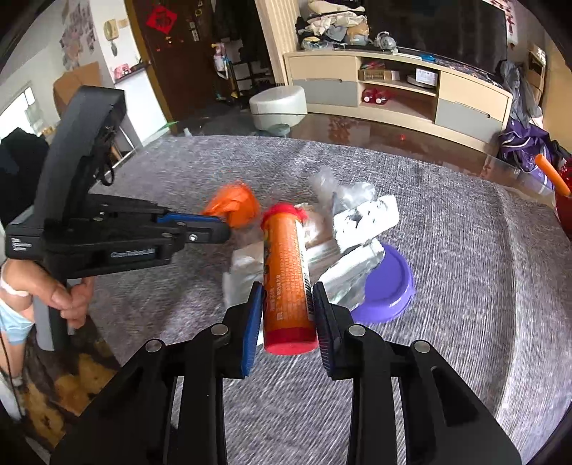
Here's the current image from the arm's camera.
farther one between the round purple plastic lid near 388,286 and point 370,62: Point 370,62
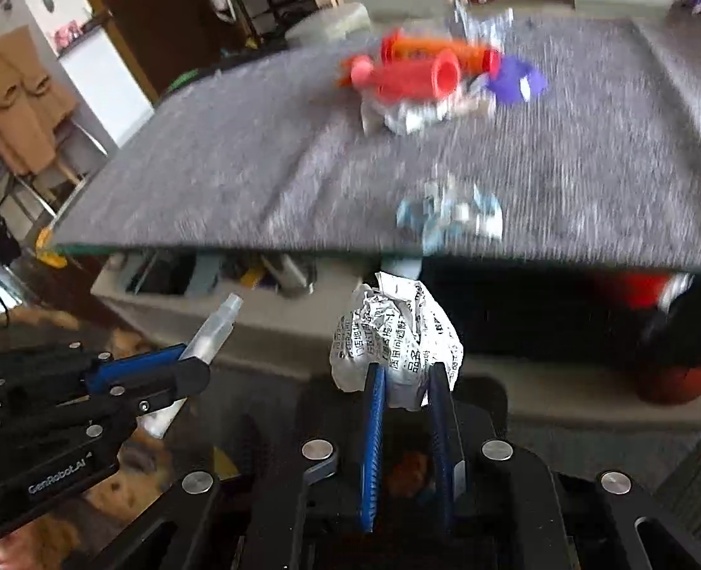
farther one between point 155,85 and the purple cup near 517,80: Point 155,85
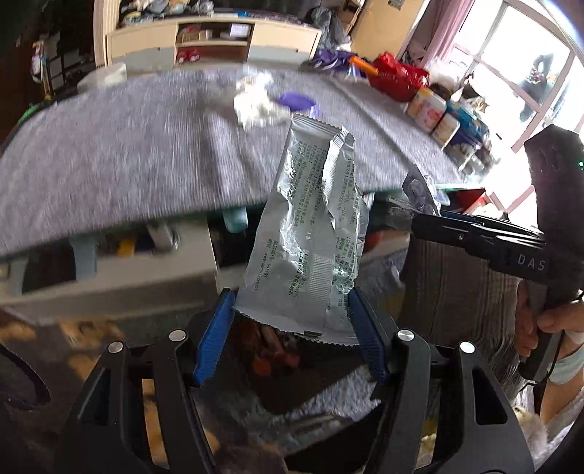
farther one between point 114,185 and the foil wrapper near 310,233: Point 114,185
